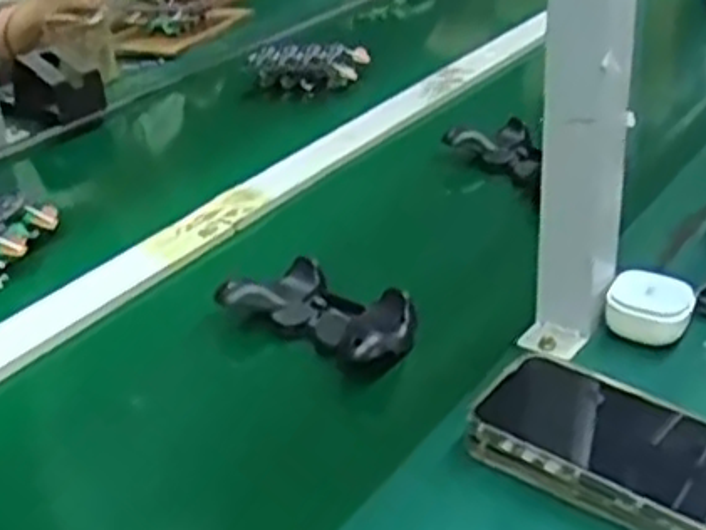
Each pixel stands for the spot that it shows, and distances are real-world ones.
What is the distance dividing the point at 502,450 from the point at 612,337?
0.159m

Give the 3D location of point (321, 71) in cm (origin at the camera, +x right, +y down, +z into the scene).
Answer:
(-4.1, -24.6, 121.9)

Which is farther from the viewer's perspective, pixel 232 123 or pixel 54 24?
pixel 232 123

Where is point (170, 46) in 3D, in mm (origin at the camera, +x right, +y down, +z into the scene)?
(-273, -327, 1426)

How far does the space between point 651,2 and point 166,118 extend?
3.630 ft

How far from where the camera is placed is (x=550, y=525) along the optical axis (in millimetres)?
531

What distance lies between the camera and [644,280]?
67.4 centimetres

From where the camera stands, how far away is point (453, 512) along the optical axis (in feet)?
1.762

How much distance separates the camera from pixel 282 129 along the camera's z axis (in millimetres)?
1539

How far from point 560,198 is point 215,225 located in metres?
0.355

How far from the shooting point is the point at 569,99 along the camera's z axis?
1.989ft

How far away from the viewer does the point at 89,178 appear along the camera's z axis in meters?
1.326

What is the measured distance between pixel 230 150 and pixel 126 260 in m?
0.752

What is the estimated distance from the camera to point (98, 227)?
4.388ft

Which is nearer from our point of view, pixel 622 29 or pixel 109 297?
pixel 622 29

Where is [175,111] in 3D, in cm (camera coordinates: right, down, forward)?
(-29.7, -25.6, 159.5)

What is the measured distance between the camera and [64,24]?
122.8 cm

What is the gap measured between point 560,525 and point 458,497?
0.189 feet

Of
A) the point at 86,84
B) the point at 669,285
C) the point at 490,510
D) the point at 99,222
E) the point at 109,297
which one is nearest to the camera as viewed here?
the point at 490,510

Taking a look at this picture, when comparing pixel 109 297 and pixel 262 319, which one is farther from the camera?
pixel 109 297

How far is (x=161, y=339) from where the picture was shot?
91.3cm

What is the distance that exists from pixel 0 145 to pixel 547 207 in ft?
2.255

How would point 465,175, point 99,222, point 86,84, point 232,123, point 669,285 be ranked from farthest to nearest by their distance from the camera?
point 232,123 → point 99,222 → point 86,84 → point 465,175 → point 669,285
